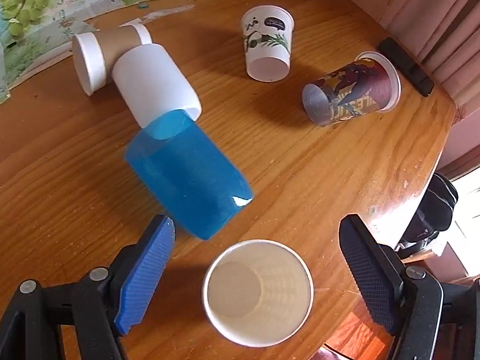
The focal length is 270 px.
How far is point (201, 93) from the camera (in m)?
0.309
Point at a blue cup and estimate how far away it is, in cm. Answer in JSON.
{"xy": [188, 179], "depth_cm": 20.6}
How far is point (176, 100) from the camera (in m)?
0.237
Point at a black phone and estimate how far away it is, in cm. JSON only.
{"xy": [407, 65], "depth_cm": 48.5}
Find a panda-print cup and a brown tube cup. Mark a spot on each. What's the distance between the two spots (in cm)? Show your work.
Panda-print cup: pixel (267, 43), depth ≈ 30.4 cm
Brown tube cup: pixel (100, 56), depth ≈ 22.7 cm
Gap across the image ≈ 17.2 cm
Depth gap = 30.4 - 22.7 = 7.7 cm
Straight-line distance = √(gap across the image² + depth gap²) = √(17.2² + 7.7²) = 18.8 cm
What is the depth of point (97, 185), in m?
0.227
